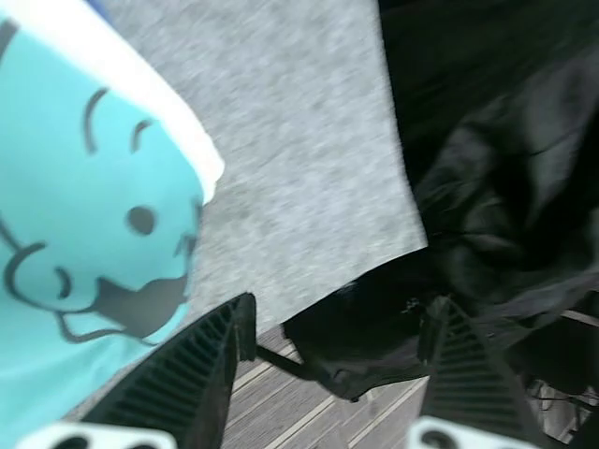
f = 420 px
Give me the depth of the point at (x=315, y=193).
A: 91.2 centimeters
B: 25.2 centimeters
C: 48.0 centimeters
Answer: B
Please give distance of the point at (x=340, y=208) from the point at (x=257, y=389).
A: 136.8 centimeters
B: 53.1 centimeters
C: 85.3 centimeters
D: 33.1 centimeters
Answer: C
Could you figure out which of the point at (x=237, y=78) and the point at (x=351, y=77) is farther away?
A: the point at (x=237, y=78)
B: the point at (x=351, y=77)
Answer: B
